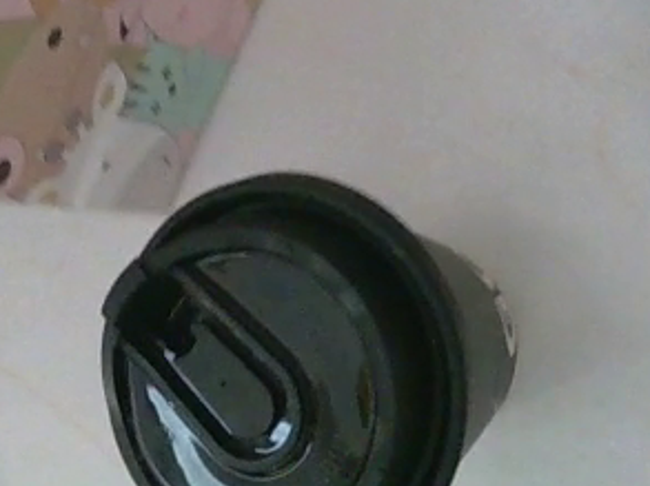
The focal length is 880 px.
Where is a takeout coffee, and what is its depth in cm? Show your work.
Location: (291, 373)
Edge pixels: (117, 277), (452, 482)
Size in the image = sqrt((452 - 117)^2 + (482 - 277)^2) = 393 px
Actual size: about 8.2 cm
Depth = focal length * actual size / size in the image = 880 * 8.2 / 393 = 18.4 cm
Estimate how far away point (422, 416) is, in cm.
17.1
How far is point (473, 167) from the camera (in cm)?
28.3
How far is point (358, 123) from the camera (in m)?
0.30
